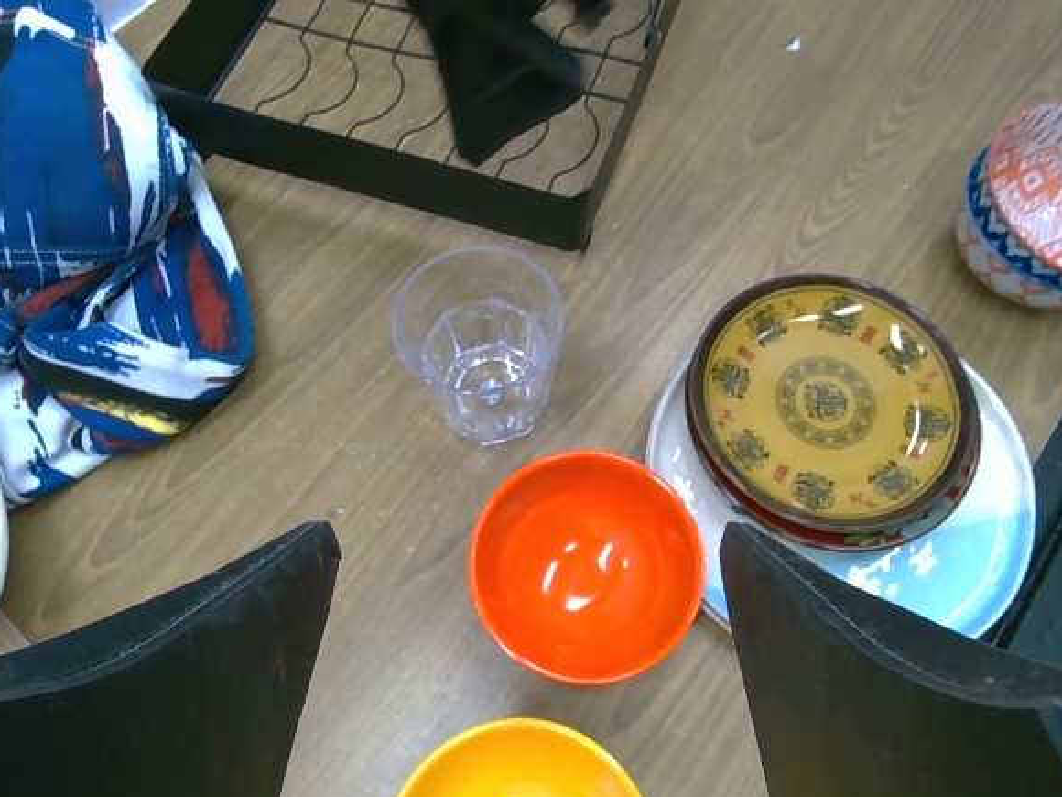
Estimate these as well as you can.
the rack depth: 517 mm.
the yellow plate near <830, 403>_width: 148 mm.
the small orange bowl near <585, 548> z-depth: 368 mm.
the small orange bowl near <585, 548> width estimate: 109 mm.
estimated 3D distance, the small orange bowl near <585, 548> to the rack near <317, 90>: 393 mm.
